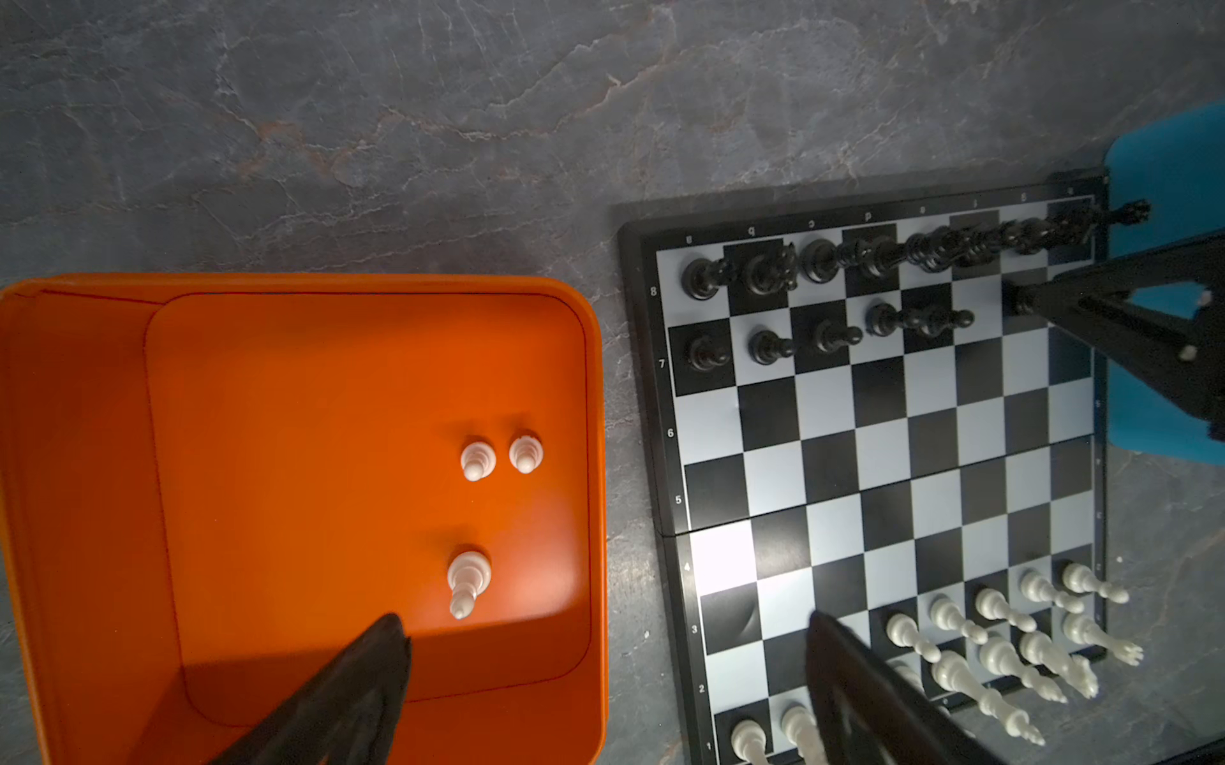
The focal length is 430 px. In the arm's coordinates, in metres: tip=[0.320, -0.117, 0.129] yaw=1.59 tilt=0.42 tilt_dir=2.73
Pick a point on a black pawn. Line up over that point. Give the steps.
Black pawn: at (767, 346)
Going straight down, the gripper lands at: (559, 477)
Error right in the picture ≈ 0.094 m
Error up in the picture ≈ 0.059 m
Picture right, in the arm's axes = (cos(yaw), sin(yaw)) = (cos(1.59), sin(1.59)) = (-0.019, 1.000)
Picture up, in the arm's axes = (-sin(yaw), cos(yaw)) = (-1.000, -0.019)
Move = error right · picture right + error up · picture up = 0.094 · (-0.019, 1.000) + 0.059 · (-1.000, -0.019) = (-0.061, 0.093) m
New position = tip + move = (0.320, -0.117) + (-0.061, 0.093) = (0.259, -0.024) m
Length of the move = √((-0.061)² + 0.093²) = 0.111 m
Lined up already (within 0.02 m)? 0.111 ≥ 0.02, so no
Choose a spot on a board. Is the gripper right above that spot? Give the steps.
Board: at (887, 473)
Going straight down, the gripper lands at: (559, 477)
Error right in the picture ≈ 0.173 m
Error up in the picture ≈ -0.004 m
Picture right, in the arm's axes = (cos(yaw), sin(yaw)) = (cos(1.59), sin(1.59)) = (-0.019, 1.000)
Picture up, in the arm's axes = (-sin(yaw), cos(yaw)) = (-1.000, -0.019)
Move = error right · picture right + error up · picture up = 0.173 · (-0.019, 1.000) + (-0.004) · (-1.000, -0.019) = (0.001, 0.173) m
New position = tip + move = (0.320, -0.117) + (0.001, 0.173) = (0.321, 0.056) m
Length of the move = √(0.001² + 0.173²) = 0.173 m
Lined up (within 0.02 m)? 0.173 ≥ 0.02, so no
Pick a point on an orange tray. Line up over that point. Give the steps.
Orange tray: at (240, 423)
Going straight down, the gripper lands at: (559, 477)
Error right in the picture ≈ -0.137 m
Error up in the picture ≈ 0.031 m
Picture right, in the arm's axes = (cos(yaw), sin(yaw)) = (cos(1.59), sin(1.59)) = (-0.019, 1.000)
Picture up, in the arm's axes = (-sin(yaw), cos(yaw)) = (-1.000, -0.019)
Move = error right · picture right + error up · picture up = -0.137 · (-0.019, 1.000) + 0.031 · (-1.000, -0.019) = (-0.028, -0.138) m
New position = tip + move = (0.320, -0.117) + (-0.028, -0.138) = (0.292, -0.255) m
Length of the move = √((-0.028)² + (-0.138)²) = 0.141 m
Lined up already (within 0.02 m)? 0.141 ≥ 0.02, so no
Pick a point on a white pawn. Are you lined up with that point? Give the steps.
White pawn: at (1082, 630)
Going straight down, the gripper lands at: (559, 477)
Error right in the picture ≈ 0.307 m
Error up in the picture ≈ -0.099 m
Picture right, in the arm's axes = (cos(yaw), sin(yaw)) = (cos(1.59), sin(1.59)) = (-0.019, 1.000)
Picture up, in the arm's axes = (-sin(yaw), cos(yaw)) = (-1.000, -0.019)
Move = error right · picture right + error up · picture up = 0.307 · (-0.019, 1.000) + (-0.099) · (-1.000, -0.019) = (0.093, 0.309) m
New position = tip + move = (0.320, -0.117) + (0.093, 0.309) = (0.413, 0.192) m
Length of the move = √(0.093² + 0.309²) = 0.323 m
Lined up (within 0.02 m)? 0.323 ≥ 0.02, so no
